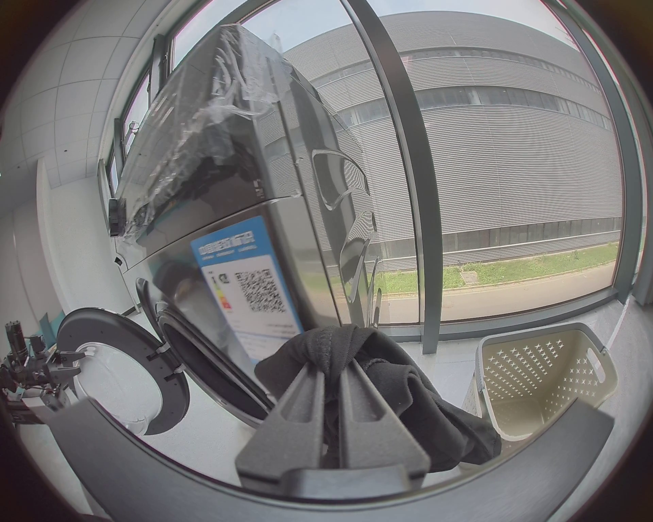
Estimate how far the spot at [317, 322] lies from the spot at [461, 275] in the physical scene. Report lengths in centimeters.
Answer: 77.6 cm
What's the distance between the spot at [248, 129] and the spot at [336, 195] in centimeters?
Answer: 9.8 cm
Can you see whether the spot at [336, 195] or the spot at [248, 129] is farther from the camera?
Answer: the spot at [336, 195]
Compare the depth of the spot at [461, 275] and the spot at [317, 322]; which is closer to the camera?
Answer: the spot at [317, 322]
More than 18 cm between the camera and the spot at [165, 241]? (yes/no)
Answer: no
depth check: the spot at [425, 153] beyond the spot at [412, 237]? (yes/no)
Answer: no
